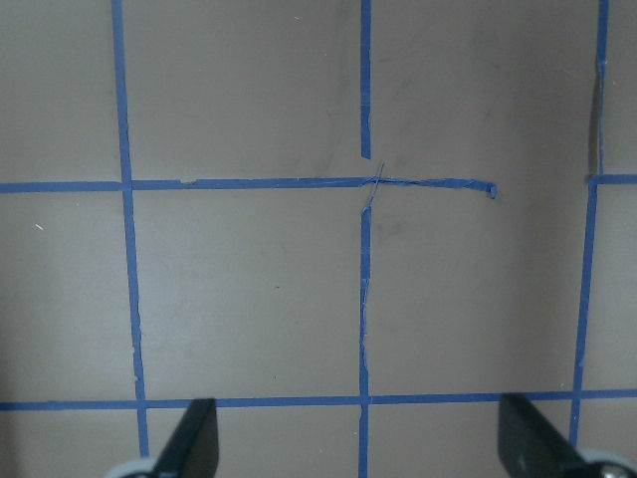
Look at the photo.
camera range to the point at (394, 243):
19.5 inches
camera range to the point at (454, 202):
19.3 inches
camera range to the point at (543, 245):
19.7 inches
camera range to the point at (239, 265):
19.6 inches
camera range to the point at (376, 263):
19.7 inches
